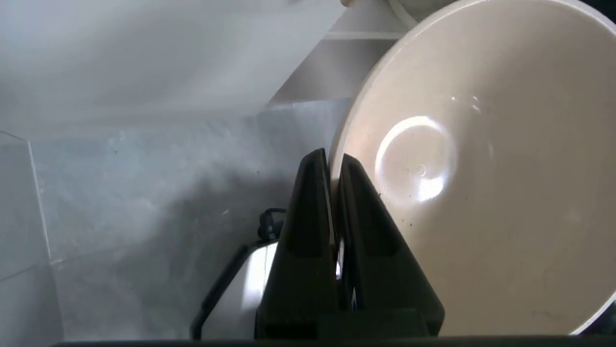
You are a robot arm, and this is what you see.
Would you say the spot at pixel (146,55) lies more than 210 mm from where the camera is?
yep
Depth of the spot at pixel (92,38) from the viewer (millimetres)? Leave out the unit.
249
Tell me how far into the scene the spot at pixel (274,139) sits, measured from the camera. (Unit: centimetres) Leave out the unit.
78.3
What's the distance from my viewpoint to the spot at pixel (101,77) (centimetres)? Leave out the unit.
32.5
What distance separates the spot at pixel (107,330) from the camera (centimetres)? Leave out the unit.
62.9
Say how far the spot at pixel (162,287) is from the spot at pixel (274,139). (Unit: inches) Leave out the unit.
16.6
